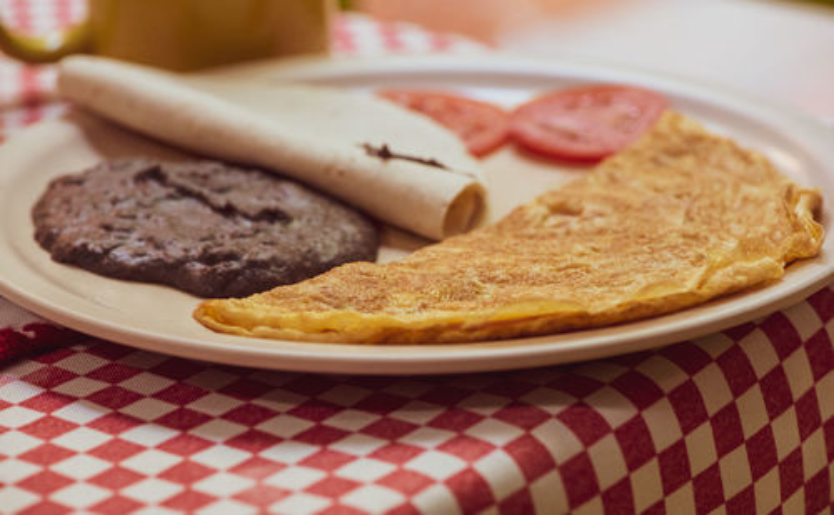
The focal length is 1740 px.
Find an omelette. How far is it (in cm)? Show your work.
Pixel: (564, 257)
Edge pixels: (209, 327), (819, 197)
Apparent size = sqrt((819 - 209)^2 + (327 - 197)^2) = 624 px
Real size ≈ 18.2 cm
Distance = focal length * real size / apparent size = 1740 * 18.2 / 624 = 50.8 cm
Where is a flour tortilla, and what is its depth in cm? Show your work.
Pixel: (296, 140)
Edge pixels: (59, 70), (482, 194)
Apparent size = sqrt((482 - 59)^2 + (194 - 70)^2) = 441 px
Real size ≈ 15.3 cm
Distance = focal length * real size / apparent size = 1740 * 15.3 / 441 = 60.4 cm
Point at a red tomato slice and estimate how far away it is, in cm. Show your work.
Pixel: (586, 120)
Edge pixels: (511, 132), (664, 107)
Apparent size = sqrt((664 - 511)^2 + (132 - 107)^2) = 155 px
Real size ≈ 5.7 cm
Distance = focal length * real size / apparent size = 1740 * 5.7 / 155 = 64.0 cm
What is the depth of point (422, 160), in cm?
58.0
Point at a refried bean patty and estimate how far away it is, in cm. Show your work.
Pixel: (199, 225)
Edge pixels: (32, 212), (376, 239)
Apparent size = sqrt((376 - 32)^2 + (239 - 212)^2) = 345 px
Real size ≈ 10.7 cm
Distance = focal length * real size / apparent size = 1740 * 10.7 / 345 = 54.0 cm
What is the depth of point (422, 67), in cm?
70.5
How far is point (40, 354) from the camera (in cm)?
49.8
